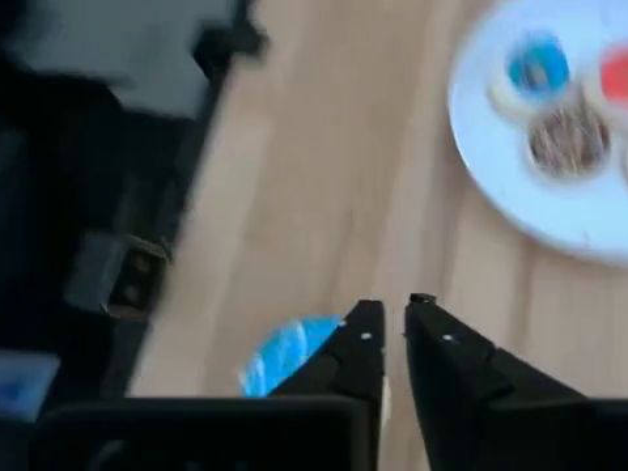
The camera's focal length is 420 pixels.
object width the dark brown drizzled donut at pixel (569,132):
4.9 cm
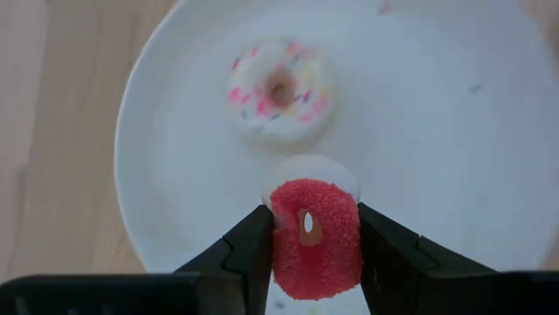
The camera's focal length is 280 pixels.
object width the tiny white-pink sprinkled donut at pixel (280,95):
4.6 cm
